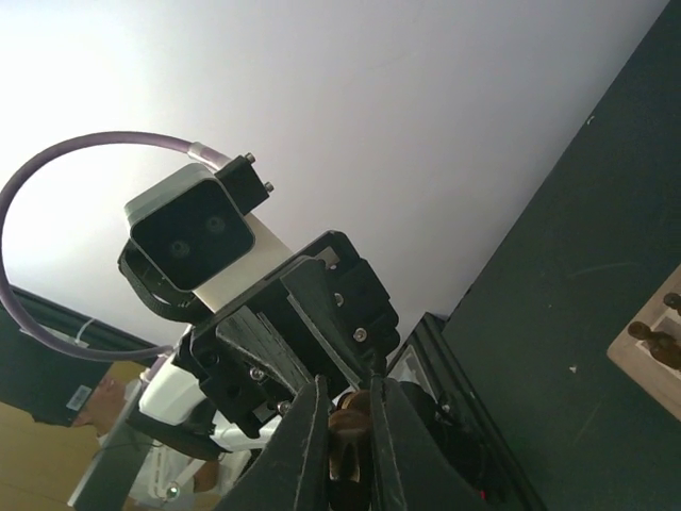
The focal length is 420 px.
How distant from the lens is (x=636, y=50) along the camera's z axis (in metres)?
0.553

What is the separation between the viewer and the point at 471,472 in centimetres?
43.6

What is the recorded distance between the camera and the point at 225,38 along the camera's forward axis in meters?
0.592

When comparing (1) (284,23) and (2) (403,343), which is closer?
(1) (284,23)

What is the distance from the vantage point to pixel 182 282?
18.3 cm

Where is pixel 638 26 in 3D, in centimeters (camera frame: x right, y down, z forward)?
(45.2, -34.4, 61.5)

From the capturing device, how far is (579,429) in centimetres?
38.0

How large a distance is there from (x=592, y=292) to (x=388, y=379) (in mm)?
436

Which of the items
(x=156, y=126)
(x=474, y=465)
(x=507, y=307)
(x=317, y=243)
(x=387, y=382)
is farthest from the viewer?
(x=156, y=126)

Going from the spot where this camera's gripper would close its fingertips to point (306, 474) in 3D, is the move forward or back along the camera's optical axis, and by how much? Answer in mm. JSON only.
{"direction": "back", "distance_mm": 38}

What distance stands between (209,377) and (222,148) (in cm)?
51.0

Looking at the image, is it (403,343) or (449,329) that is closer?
(449,329)

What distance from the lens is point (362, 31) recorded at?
1.965 ft

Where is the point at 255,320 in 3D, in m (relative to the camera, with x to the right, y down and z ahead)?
(-0.034, 0.027, 0.178)

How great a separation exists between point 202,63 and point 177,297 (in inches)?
18.10

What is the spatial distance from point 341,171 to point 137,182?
0.319 m

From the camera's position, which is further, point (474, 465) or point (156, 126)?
point (156, 126)

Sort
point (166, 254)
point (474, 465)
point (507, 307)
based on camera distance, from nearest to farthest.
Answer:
point (166, 254)
point (474, 465)
point (507, 307)

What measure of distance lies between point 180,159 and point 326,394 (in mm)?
627

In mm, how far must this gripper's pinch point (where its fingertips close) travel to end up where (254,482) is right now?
44

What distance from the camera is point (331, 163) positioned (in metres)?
0.662

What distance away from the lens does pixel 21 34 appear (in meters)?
0.574

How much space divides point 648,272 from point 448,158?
13.67 inches

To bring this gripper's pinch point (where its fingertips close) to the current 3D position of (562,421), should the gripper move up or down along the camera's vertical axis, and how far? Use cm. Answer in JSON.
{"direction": "down", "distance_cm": 12.6}

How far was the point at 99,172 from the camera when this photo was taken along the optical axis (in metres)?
0.640

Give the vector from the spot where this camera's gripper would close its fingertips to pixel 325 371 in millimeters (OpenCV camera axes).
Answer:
(-8, 22, 107)

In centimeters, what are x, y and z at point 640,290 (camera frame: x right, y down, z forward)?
(28.7, 3.1, 38.9)
